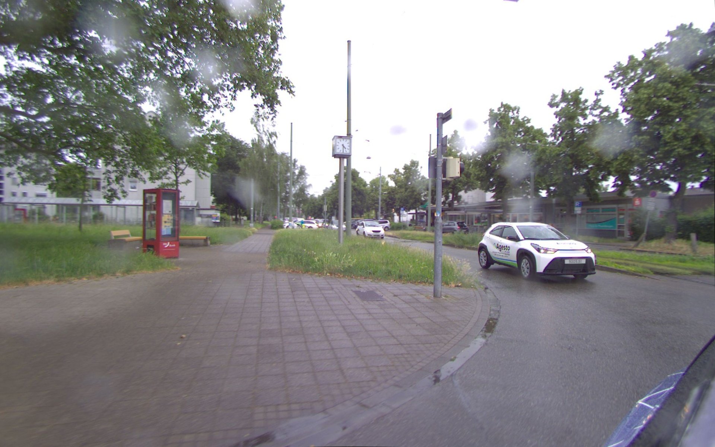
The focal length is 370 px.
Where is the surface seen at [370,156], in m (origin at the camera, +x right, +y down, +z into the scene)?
(2.06, -6.96, 42.63)

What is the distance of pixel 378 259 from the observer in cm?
1113

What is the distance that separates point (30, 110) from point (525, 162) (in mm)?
35175

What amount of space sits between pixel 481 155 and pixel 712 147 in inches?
751

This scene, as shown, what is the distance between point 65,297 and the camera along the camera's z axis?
653 centimetres

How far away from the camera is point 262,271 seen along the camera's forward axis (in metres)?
9.78

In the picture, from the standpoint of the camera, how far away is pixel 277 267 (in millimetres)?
10299

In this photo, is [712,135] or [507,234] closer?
[507,234]

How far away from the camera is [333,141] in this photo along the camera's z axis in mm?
16397

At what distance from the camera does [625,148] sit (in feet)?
72.1

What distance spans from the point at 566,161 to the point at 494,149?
8.87 meters

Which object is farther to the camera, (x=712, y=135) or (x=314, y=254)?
(x=712, y=135)

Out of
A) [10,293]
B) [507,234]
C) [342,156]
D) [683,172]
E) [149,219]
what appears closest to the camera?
[10,293]

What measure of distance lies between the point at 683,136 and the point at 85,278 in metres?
30.3

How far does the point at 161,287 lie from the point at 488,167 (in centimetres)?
3576

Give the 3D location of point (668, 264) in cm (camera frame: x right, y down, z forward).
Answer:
(1030, 143, 1207)

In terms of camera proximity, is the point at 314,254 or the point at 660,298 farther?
the point at 314,254

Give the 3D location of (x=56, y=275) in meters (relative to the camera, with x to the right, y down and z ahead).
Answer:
(-6.40, 1.16, 7.98)

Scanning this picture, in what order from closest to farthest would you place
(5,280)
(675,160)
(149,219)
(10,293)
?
(10,293) < (5,280) < (149,219) < (675,160)

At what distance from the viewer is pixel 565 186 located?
2848 cm

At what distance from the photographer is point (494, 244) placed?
11836mm

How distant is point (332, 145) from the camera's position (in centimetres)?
1639

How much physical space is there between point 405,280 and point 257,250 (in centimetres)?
910
